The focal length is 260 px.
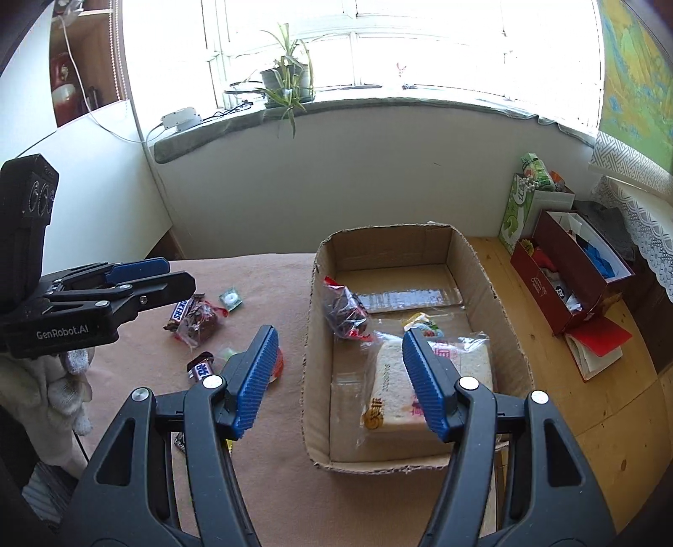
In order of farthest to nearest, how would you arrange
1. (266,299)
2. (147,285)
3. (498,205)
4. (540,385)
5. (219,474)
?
(498,205) > (540,385) > (266,299) > (147,285) > (219,474)

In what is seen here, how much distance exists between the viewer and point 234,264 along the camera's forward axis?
397mm

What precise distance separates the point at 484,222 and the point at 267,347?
85.6 centimetres

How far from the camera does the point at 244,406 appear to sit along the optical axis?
6.7 cm

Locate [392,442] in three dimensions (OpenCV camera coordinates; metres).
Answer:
(0.045, 0.147, 0.178)

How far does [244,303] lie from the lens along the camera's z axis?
1.083 ft

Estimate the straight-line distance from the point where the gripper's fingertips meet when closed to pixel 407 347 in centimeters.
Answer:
3.5

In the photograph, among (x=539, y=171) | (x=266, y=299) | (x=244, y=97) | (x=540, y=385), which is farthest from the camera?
(x=244, y=97)

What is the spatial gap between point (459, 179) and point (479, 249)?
0.24 meters

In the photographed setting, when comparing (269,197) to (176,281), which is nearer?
(176,281)

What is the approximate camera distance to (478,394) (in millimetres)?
67

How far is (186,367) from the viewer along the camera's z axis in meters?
0.26

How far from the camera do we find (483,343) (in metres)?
0.19

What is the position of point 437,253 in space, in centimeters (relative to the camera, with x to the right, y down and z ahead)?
(13.3, -1.6, 33.0)

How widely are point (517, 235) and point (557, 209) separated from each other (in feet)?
0.53

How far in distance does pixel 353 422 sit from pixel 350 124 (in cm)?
64.3

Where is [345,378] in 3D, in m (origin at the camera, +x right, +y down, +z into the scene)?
(0.007, 0.109, 0.236)

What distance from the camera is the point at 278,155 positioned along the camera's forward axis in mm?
662

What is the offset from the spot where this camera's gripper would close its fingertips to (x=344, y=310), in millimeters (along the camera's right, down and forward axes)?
(6, 7, 124)

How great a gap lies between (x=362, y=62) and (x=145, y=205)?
46.74 inches

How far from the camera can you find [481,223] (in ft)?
2.50

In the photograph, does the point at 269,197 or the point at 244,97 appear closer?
the point at 269,197

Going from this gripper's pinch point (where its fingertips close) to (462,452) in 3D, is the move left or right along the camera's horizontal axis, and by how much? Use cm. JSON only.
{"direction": "right", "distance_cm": 3.0}

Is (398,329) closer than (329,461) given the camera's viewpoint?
No

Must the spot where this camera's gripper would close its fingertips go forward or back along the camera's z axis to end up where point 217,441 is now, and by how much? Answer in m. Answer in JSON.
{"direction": "back", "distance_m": 0.080}

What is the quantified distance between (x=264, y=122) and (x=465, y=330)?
66.3 centimetres

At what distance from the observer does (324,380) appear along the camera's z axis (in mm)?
216
